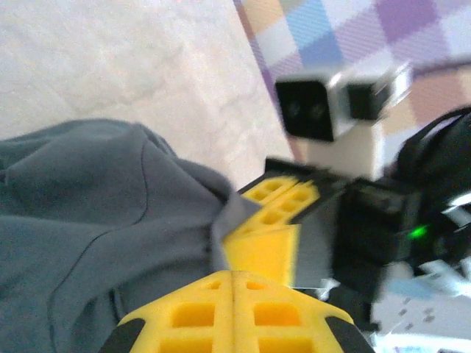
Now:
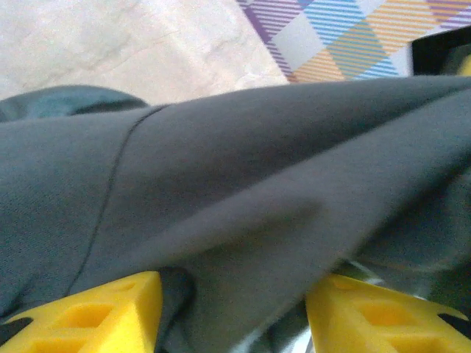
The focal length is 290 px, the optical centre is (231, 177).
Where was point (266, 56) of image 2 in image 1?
[272, 115]
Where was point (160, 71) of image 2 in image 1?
[181, 114]
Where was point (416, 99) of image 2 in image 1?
moved
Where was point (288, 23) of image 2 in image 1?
hidden
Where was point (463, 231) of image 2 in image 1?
on the gripper
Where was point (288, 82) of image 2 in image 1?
[285, 141]
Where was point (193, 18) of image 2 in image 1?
[218, 73]
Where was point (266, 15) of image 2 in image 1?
hidden
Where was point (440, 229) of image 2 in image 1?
on the gripper
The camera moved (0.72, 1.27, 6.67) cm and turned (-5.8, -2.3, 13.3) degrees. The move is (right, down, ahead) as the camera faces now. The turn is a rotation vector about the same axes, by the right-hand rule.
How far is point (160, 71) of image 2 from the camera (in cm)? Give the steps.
Match in image 1: (181, 114)
Lens distortion: small
Without the rotation = (181, 114) rotated by (5.8, 2.3, -13.3) degrees = (175, 96)
Disparity in y = 96 − 71 = 25 px
Pixels from centre = 96 − 177 = -81 px
Depth = (focal length × move down − pixels from centre × move ahead) ÷ disparity = (290 × 1.27 − (-81) × 6.67) ÷ 25 = (368.3 − (-540.27)) ÷ 25 = 908.57 ÷ 25 = 36.3 cm
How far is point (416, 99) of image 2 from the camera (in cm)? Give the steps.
Match in image 1: it moved, so can't triangulate
Depth ≈ 6.8 cm
